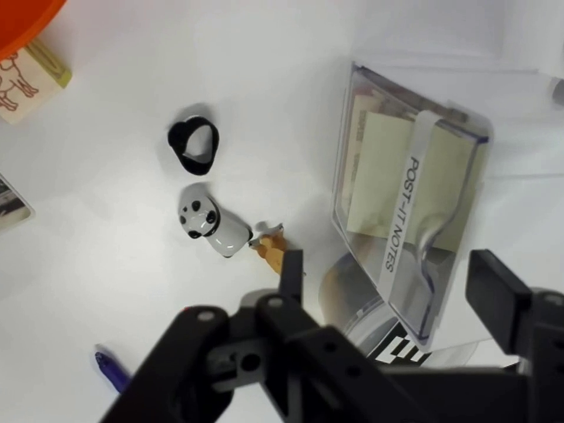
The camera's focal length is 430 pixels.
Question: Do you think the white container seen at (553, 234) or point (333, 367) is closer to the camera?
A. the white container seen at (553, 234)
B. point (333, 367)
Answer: B

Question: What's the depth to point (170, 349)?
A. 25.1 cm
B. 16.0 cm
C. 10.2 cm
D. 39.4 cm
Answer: C

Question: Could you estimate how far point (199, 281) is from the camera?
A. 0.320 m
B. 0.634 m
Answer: A

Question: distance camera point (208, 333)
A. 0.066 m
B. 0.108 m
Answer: B

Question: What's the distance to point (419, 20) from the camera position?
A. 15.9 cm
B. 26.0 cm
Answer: B

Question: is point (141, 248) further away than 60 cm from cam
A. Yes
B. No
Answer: B

